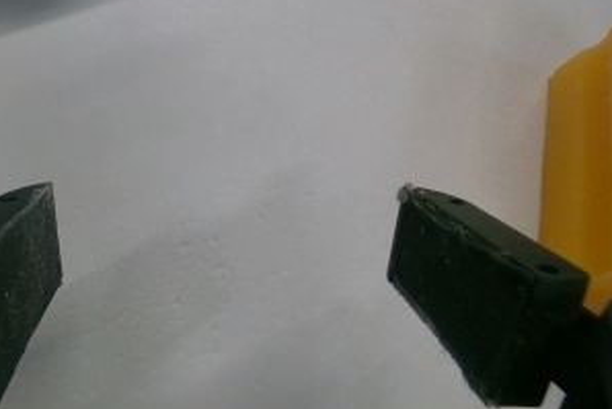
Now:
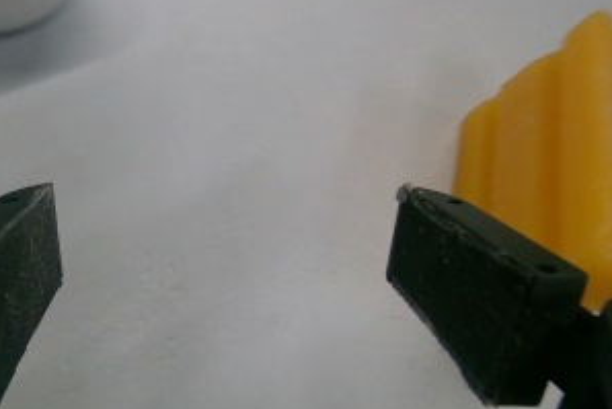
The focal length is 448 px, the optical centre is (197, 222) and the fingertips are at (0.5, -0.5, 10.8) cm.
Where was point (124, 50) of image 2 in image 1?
out of view
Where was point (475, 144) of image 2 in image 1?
[573, 104]
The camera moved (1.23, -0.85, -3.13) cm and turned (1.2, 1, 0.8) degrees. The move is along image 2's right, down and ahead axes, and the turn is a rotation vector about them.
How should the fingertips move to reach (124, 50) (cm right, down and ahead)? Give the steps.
Match in image 1: out of view, so can't triangulate
Depth by eye ≈ 20.8 cm
Right of the camera = (x − centre x) × depth / focal length = (124 − 197) × 20.8 / 448 = -3.4 cm
Down from the camera = (y − centre y) × depth / focal length = (50 − 222) × 20.8 / 448 = -8.0 cm
From the fingertips = (right, down, depth) − fingertips = (-3.4, -8.0, 20.8) − (0.5, -0.5, 10.8) = (-3.9, -7.5, 10.0) cm
Would closing now pinch that exact spot? no
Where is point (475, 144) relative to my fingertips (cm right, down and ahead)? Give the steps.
Match in image 1: (573, 104)
Lens distortion: small
Corrected for the turn = (573, 104) rotated by (-1.2, -1, -0.8) degrees = (556, 111)
Shift in x = 556 − 475 = 81 px
Pixels from centre = 556 − 197 = 359 px
Depth = (focal length × move right − pixels from centre × move ahead) / shift = (448 × 1.23 − 359 × (-3.13)) / 81 = (551.04 − (-1123.67)) / 81 = 1674.71 / 81 = 20.7 cm
Right of the camera = (x − centre x) × depth / focal length = (475 − 197) × 20.7 / 448 = 12.8 cm
Down from the camera = (y − centre y) × depth / focal length = (144 − 222) × 20.7 / 448 = -3.6 cm
From the fingertips = (right, down, depth) − fingertips = (12.8, -3.6, 20.7) − (0.5, -0.5, 10.8) = (12.3, -3.1, 9.9) cm
Would closing now pinch that exact spot? no
